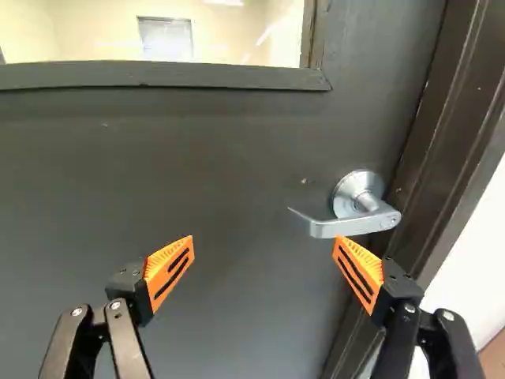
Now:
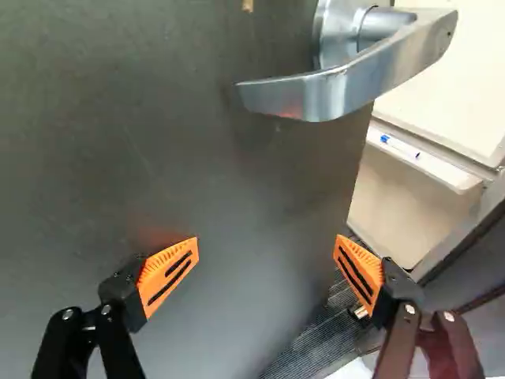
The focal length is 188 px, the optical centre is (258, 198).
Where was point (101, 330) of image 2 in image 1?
on the gripper
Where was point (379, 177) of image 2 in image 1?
hidden
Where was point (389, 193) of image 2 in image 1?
hidden
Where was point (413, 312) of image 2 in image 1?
on the gripper
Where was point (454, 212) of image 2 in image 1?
hidden
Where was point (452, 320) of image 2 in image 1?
on the gripper
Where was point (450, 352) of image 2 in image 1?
on the gripper
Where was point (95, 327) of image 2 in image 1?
on the gripper
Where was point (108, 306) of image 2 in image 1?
on the gripper
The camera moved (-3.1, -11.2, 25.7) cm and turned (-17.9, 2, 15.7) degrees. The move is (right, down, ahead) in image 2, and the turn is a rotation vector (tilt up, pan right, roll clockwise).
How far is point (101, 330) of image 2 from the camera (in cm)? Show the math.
Match in image 1: it moves with the camera, so can't triangulate
Estimated depth ≈ 9.3 cm
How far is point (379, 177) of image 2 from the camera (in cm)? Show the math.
Match in image 1: hidden, so can't triangulate
Estimated depth ≈ 85.3 cm
